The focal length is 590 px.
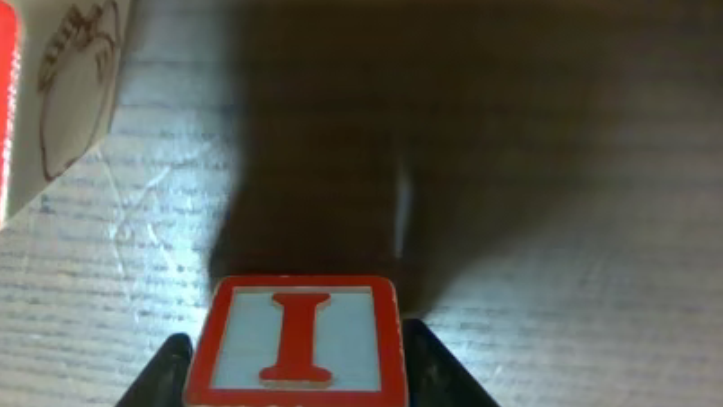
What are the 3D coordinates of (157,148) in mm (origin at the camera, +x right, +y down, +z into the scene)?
(-33, -9, 91)

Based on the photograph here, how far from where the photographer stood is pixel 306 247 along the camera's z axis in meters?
0.098

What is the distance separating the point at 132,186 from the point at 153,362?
0.096 ft

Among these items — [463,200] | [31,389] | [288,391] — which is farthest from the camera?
[31,389]

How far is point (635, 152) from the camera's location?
0.090 m

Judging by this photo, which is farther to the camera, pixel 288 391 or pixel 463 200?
pixel 463 200

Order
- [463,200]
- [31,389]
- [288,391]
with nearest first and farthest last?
[288,391] < [463,200] < [31,389]

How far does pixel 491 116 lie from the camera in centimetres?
8.7

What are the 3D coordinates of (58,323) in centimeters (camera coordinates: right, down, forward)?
(-5.9, 2.3, 10.8)

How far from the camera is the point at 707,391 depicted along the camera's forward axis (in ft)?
0.359

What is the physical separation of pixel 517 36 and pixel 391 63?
0.017 meters

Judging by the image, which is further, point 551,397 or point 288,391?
point 551,397

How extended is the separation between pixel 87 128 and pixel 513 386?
8.5 cm

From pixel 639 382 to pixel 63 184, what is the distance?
0.104 meters

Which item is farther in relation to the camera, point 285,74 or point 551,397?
point 551,397

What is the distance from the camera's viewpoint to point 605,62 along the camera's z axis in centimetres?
8.4

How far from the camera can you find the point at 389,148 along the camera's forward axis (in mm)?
90

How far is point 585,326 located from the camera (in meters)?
0.104

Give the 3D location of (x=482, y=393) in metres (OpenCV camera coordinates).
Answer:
(0.014, 0.023, 0.074)

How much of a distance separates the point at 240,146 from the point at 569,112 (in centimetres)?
4.9

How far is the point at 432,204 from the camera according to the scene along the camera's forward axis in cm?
9.4

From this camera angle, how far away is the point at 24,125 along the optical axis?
60 mm
